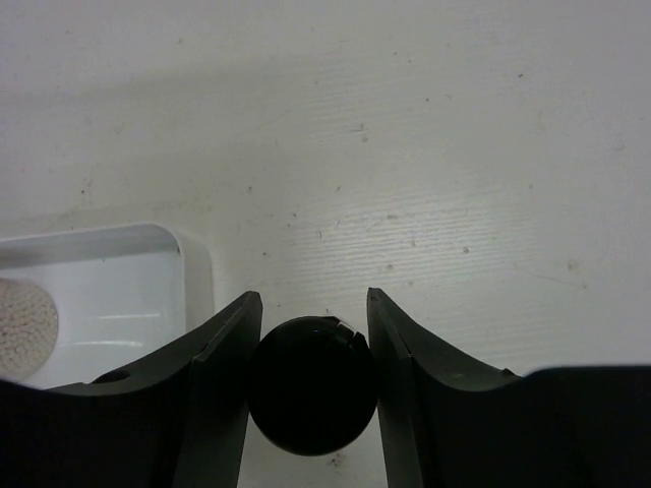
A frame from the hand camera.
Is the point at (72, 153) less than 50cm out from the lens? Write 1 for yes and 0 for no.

1

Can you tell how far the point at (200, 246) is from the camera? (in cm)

About 23.1cm

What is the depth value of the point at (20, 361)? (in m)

About 0.224m

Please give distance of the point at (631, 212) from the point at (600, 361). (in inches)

About 3.5in

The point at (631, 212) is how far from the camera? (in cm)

About 23.5cm

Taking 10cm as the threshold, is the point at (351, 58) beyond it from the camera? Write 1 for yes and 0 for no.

1

